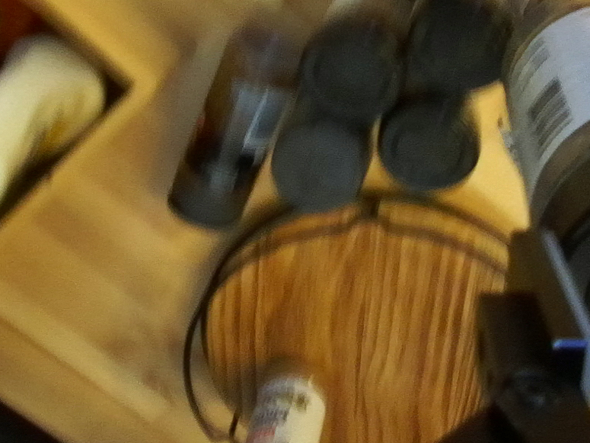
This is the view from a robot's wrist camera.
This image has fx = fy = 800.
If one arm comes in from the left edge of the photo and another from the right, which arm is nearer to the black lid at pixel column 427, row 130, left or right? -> right
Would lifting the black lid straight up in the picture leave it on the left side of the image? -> no
